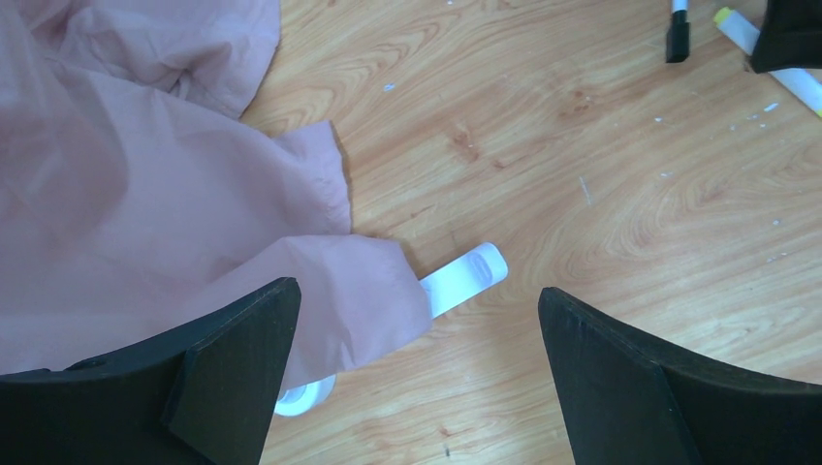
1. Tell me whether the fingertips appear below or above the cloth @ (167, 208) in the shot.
below
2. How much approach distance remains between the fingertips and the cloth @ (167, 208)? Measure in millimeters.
131
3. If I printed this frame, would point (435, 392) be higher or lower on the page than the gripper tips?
lower
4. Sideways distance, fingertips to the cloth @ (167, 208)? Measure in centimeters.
left 19.0
